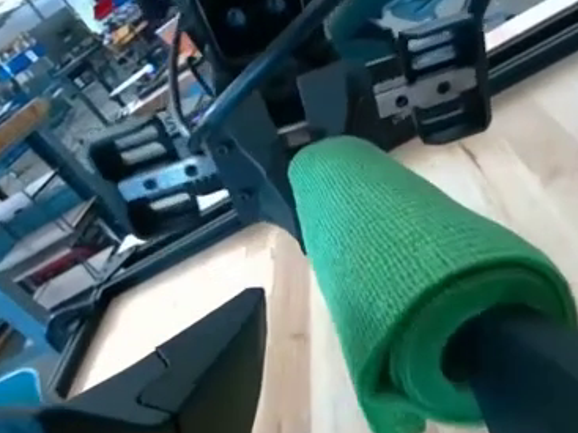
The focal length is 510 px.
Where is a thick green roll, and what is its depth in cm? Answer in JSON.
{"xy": [419, 263], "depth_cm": 8.9}
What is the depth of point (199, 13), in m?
0.212
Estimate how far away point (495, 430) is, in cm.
9.2
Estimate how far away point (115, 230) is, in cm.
189.2
